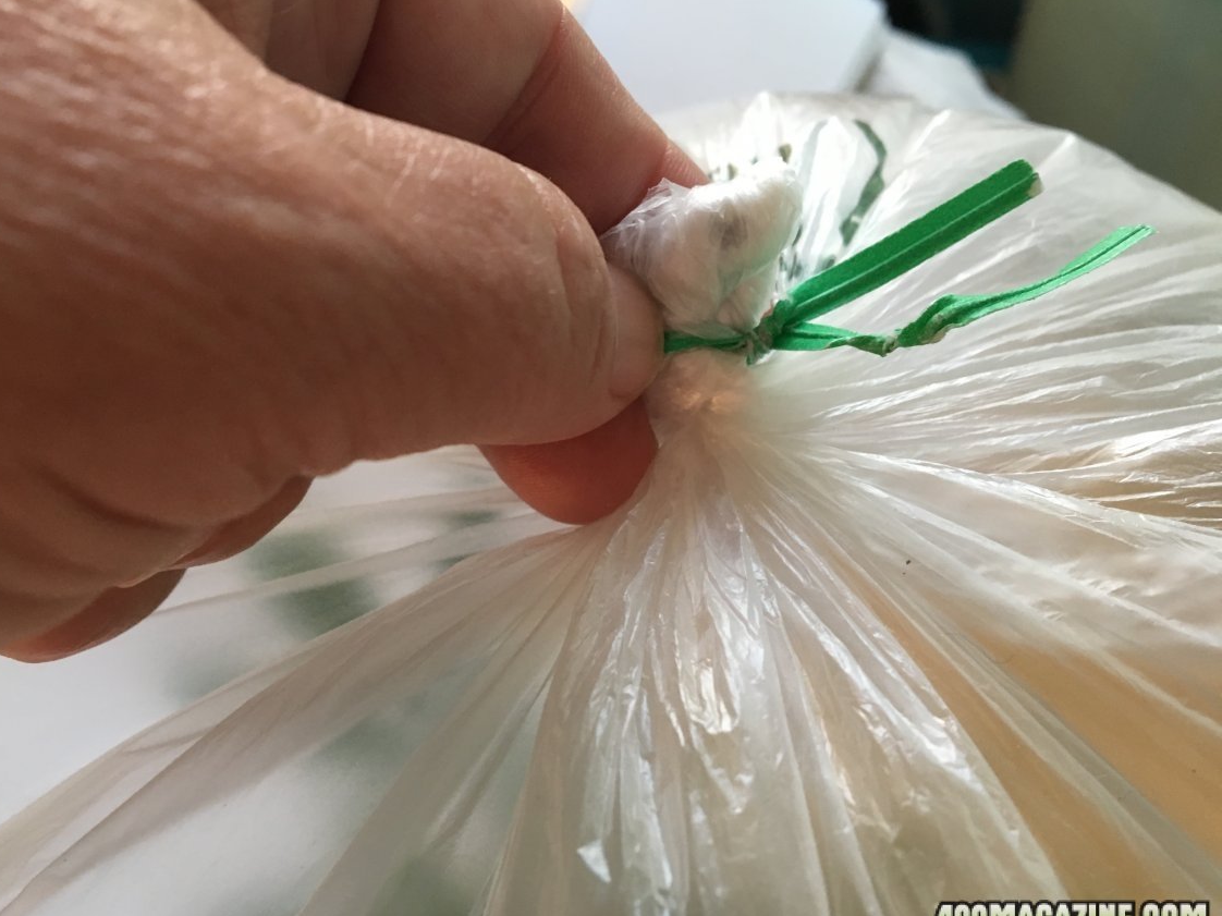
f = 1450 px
Seen from the camera, the green twist tie lies at a depth of 5.6 inches.
